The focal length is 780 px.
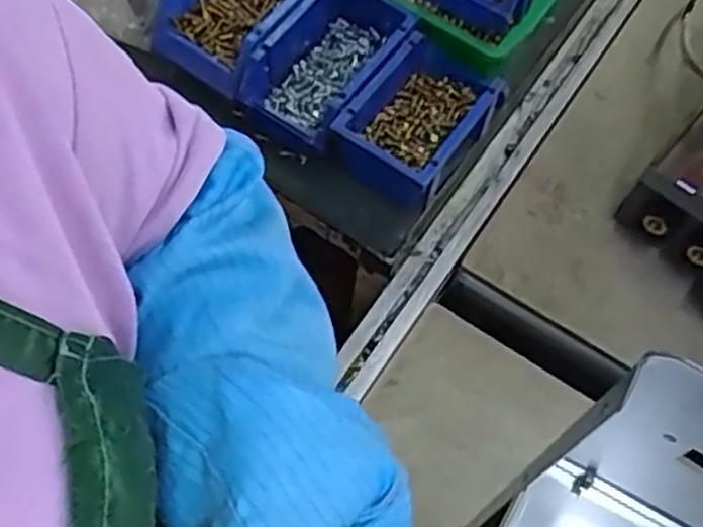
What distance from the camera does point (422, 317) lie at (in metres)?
0.704

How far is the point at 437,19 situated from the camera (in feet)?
2.476

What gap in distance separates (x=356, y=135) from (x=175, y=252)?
0.407 m

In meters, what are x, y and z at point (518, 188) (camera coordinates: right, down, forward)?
(0.168, -0.075, 0.786)

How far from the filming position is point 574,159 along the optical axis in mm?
816

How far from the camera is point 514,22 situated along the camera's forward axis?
0.752 metres

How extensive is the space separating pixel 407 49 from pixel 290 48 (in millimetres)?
123

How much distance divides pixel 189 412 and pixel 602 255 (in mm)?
549

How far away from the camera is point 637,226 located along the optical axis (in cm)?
73.2

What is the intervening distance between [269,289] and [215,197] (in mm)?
43

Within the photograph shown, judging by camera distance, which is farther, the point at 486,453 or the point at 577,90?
the point at 577,90

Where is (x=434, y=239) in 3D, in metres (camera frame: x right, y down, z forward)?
(0.080, -0.022, 0.752)

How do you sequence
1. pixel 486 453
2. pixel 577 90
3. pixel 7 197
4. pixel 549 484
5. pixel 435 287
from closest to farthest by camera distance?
pixel 7 197
pixel 549 484
pixel 486 453
pixel 435 287
pixel 577 90

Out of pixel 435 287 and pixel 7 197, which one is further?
pixel 435 287

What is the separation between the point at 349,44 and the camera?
2.618 ft

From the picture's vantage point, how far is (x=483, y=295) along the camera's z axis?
75.4 cm

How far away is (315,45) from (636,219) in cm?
35.9

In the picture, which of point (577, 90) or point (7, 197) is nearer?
point (7, 197)

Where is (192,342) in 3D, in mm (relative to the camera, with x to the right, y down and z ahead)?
(-62, 31, 301)

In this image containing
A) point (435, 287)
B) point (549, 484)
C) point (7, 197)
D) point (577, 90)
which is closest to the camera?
point (7, 197)

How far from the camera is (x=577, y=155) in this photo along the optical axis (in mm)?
818

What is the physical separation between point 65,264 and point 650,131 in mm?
717

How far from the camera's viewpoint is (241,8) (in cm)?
79.0
